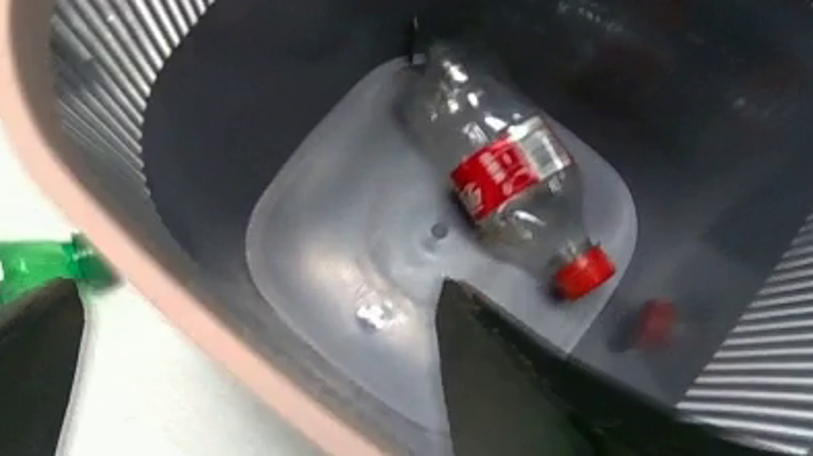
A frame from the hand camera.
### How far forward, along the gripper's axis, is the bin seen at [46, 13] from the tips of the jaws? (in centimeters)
around 9 cm

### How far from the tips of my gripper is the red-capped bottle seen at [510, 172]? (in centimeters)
around 32 cm

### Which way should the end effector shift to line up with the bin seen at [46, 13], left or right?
left

